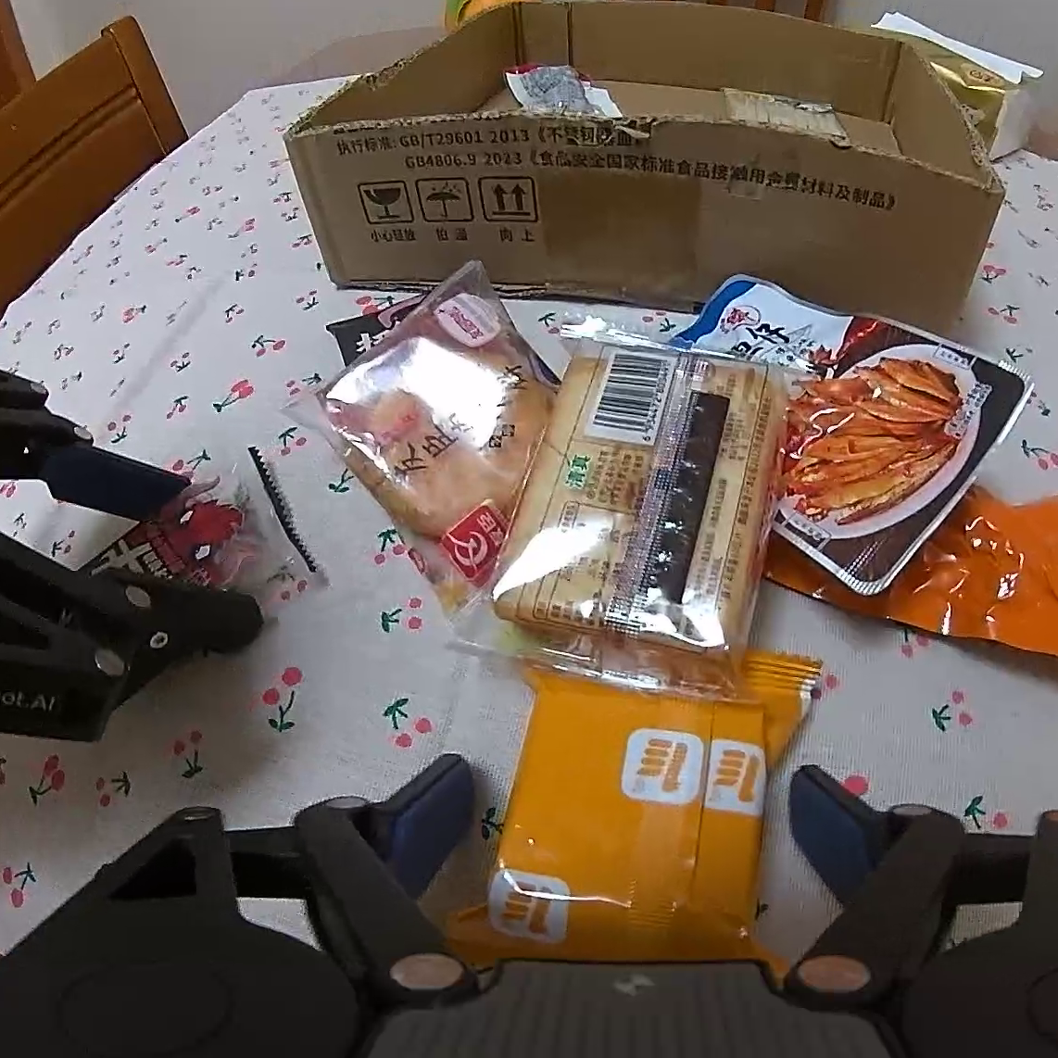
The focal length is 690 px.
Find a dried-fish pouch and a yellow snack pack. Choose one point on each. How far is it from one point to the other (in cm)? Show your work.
Dried-fish pouch: at (879, 442), depth: about 16.7 cm
Yellow snack pack: at (648, 794), depth: about 13.4 cm
Offset in the image plane: about 10.0 cm
Depth offset = 16.7 - 13.4 = 3.3 cm
Distance = sqrt(offset in the image plane^2 + depth offset^2) = sqrt(10.0^2 + 3.3^2) = 10.5 cm
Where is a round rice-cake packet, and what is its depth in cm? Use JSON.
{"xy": [444, 442], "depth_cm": 17.7}
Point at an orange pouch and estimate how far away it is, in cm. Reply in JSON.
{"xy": [1046, 581], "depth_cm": 16.7}
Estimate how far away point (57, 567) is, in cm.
10.7
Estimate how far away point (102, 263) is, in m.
0.29
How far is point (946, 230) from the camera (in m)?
0.18
